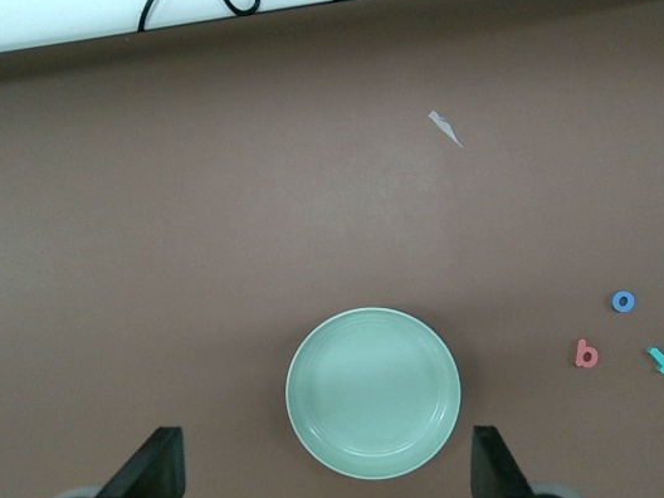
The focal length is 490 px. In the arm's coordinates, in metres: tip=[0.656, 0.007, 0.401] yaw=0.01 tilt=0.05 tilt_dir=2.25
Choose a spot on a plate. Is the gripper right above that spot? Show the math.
Plate: at (374, 395)
Where the gripper would land: (363, 289)
Gap right in the image: about 0.011 m
Gap up in the image: about -0.124 m
Image right, in the arm's axes = (cos(yaw), sin(yaw)) = (cos(0.01), sin(0.01)) = (1.000, 0.010)
Image up, in the arm's axes = (-sin(yaw), cos(yaw)) = (-0.010, 1.000)
Move = gap right * image right + gap up * image up = 0.011 * (1.000, 0.010) + (-0.124) * (-0.010, 1.000) = (0.012, -0.124) m
Goal = tip + move = (0.656, 0.007) + (0.012, -0.124) = (0.668, -0.117) m
Length of the move = sqrt(0.012^2 + (-0.124)^2) = 0.125 m
Lined up (within 0.02 m)? 0.125 >= 0.02, so no
